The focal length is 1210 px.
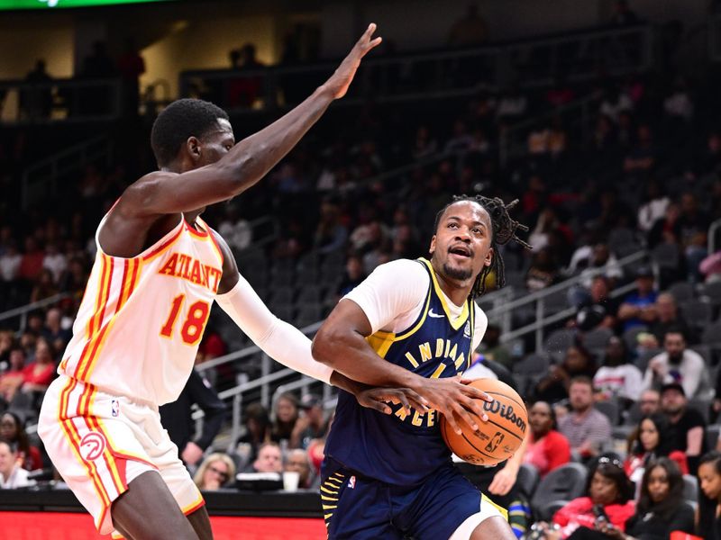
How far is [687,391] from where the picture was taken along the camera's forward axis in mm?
10195

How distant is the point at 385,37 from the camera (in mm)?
21719

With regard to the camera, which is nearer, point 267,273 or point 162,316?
point 162,316

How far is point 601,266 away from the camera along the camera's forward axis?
13039 mm

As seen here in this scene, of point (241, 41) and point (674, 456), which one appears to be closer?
point (674, 456)

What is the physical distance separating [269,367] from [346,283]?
1.57 metres

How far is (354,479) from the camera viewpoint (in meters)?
4.27

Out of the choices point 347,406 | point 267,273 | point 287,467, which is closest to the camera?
point 347,406

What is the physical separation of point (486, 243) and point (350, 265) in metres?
9.82

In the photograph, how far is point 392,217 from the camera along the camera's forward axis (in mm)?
16969

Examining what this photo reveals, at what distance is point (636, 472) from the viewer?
8438mm

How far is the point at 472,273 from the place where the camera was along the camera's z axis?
4.33 m

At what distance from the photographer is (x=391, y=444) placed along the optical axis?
425 cm

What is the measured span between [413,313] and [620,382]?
6.80m

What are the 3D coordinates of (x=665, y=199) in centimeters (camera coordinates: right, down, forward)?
(352, -82, 1392)

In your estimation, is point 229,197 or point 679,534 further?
point 679,534

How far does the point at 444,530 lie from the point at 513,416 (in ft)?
1.50

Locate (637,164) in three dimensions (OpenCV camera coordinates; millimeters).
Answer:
(3543, -1354, 15445)

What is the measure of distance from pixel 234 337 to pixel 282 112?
6.23 m

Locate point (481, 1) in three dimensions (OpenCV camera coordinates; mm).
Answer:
(2115, -4694, 21078)

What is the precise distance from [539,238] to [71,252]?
7.03 m

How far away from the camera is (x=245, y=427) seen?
1251 cm

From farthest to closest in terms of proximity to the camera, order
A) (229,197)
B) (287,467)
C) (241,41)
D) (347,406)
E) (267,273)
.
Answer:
(241,41) > (267,273) > (287,467) > (347,406) > (229,197)
